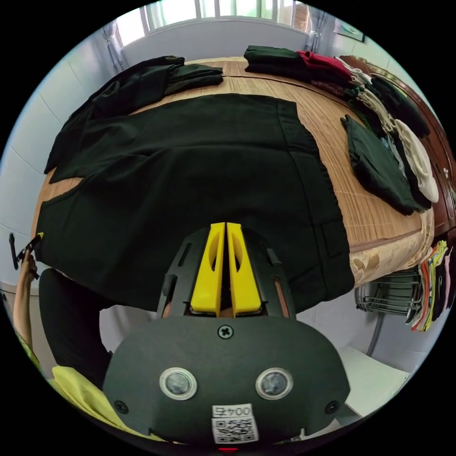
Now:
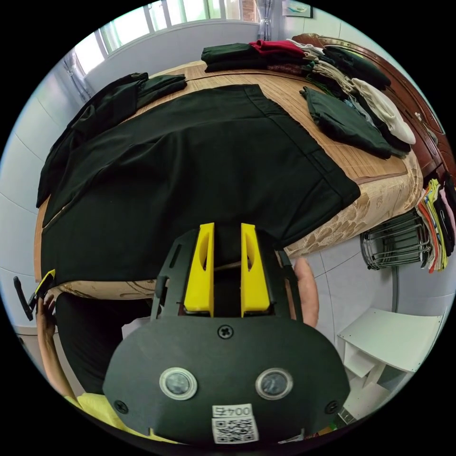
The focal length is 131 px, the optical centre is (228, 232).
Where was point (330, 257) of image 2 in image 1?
hidden
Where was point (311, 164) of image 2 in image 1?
[337, 221]
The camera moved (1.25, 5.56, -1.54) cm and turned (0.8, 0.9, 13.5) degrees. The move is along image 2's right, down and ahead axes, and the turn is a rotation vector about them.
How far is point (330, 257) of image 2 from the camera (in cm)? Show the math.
Match in image 1: hidden, so can't triangulate
Depth ≈ 61.8 cm
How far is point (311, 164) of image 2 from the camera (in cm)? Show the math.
Match in image 1: (337, 221)
Lens distortion: too large to triangulate
Depth ≈ 15.8 cm
